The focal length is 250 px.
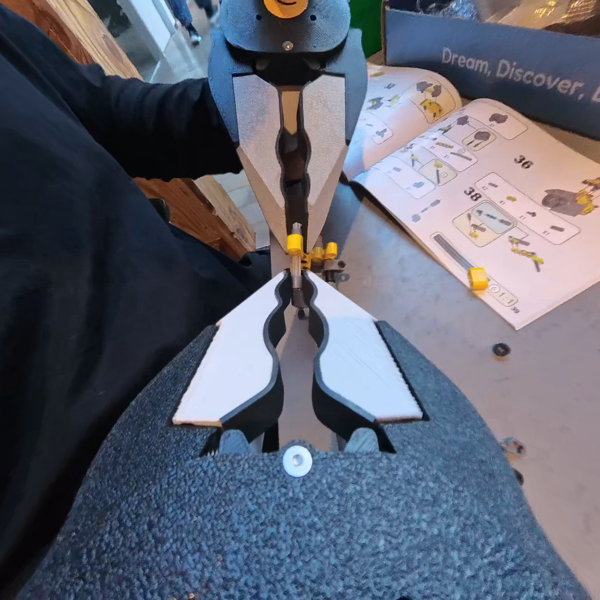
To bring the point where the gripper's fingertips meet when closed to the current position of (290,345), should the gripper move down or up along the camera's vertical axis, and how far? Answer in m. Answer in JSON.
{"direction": "down", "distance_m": 0.049}

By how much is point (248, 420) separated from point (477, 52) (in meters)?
0.325

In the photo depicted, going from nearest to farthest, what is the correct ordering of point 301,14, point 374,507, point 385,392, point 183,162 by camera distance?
point 374,507 < point 385,392 < point 301,14 < point 183,162

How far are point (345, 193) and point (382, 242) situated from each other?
0.070m

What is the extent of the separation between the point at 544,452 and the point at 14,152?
31.7 cm

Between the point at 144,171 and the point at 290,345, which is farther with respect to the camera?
the point at 144,171

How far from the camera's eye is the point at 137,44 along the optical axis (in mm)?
3195

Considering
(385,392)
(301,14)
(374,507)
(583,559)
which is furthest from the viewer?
(301,14)

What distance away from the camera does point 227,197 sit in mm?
1024

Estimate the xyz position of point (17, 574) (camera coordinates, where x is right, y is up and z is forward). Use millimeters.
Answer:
(-139, -135, 124)

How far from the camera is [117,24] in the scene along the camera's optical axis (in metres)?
3.175

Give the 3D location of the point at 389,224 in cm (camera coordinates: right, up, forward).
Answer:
(7.5, 6.4, 21.2)

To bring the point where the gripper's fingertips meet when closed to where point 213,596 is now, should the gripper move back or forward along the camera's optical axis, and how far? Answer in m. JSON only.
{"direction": "back", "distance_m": 0.116}

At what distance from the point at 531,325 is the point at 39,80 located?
14.97 inches

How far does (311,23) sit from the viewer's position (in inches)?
5.57

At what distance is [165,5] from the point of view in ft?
11.225

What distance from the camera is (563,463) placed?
12.0 cm

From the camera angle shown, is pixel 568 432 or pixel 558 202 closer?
pixel 568 432

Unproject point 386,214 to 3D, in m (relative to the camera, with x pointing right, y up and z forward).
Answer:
(0.074, 0.074, 0.218)

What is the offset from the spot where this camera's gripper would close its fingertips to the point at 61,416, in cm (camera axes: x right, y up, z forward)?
(-11.5, -7.0, -3.1)

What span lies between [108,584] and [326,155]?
166mm

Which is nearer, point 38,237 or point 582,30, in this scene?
point 38,237

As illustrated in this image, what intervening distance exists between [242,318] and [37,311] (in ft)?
0.374

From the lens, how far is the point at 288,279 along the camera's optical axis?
130 millimetres

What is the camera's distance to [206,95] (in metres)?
0.254

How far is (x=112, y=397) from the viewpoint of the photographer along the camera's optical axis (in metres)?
0.135

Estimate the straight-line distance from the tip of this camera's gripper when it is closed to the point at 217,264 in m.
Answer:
0.143
